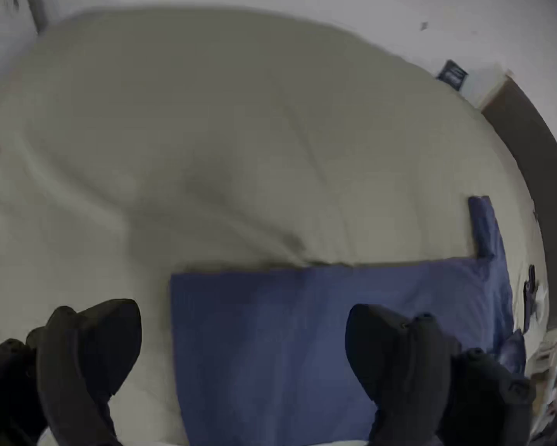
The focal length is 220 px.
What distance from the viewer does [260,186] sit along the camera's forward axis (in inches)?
7.77

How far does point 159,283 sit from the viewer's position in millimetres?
145

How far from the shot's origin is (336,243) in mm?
198

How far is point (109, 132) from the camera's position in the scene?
0.570 ft

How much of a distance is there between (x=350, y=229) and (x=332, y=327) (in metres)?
0.091

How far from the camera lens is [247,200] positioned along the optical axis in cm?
18.9

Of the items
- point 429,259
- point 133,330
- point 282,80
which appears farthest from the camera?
point 282,80

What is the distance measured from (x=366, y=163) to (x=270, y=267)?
17.3 cm

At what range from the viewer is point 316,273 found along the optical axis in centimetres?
18.5

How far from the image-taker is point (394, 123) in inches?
12.32

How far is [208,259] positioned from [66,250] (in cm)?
12.8

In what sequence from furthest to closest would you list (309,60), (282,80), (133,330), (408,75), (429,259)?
(408,75)
(309,60)
(282,80)
(429,259)
(133,330)

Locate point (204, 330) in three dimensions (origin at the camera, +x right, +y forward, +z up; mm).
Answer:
(-53, 148, -82)

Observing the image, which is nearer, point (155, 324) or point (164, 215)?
point (155, 324)

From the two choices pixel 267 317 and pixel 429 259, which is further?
pixel 429 259

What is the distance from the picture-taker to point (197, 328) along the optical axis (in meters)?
0.147

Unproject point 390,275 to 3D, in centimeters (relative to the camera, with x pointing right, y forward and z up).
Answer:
(11.5, 20.6, -5.4)

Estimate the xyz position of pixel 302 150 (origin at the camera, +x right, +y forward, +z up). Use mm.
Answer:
(27, 228, 77)

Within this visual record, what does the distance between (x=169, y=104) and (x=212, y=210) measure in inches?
5.81

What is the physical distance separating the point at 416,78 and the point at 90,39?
2.827 feet

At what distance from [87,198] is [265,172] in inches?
6.73

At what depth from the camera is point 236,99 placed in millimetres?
234

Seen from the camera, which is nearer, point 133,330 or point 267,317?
point 133,330
